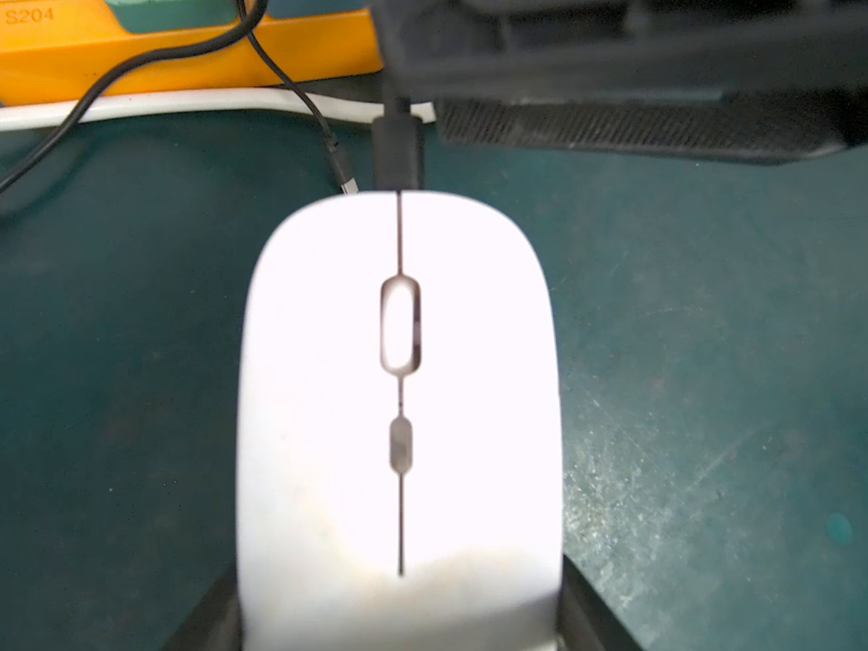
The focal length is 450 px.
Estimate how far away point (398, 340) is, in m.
0.079
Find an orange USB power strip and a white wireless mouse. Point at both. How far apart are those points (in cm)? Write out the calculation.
Orange USB power strip: pixel (24, 24), depth ~ 15.0 cm
White wireless mouse: pixel (401, 447), depth ~ 7.6 cm
Offset across the image ~ 17.1 cm
Depth offset = 15.0 - 7.6 = 7.4 cm
Straight-line distance = sqrt(offset across the image**2 + depth offset**2) = sqrt(17.1**2 + 7.4**2) = 18.6 cm
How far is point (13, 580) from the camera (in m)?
0.147
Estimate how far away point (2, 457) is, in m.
0.153
